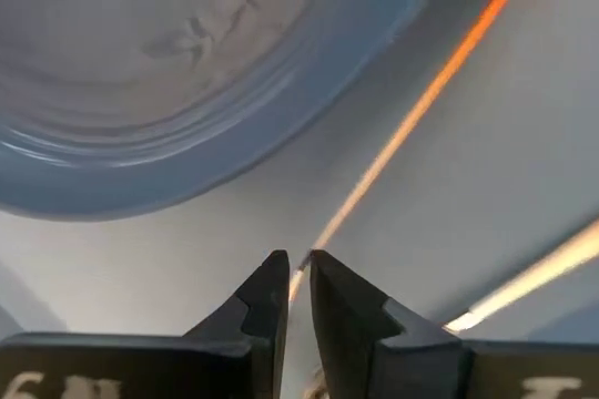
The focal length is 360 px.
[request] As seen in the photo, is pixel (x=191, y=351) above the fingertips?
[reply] no
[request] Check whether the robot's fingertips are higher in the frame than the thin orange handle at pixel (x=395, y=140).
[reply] no
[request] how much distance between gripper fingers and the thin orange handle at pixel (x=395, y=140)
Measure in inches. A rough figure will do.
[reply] approx. 2 inches
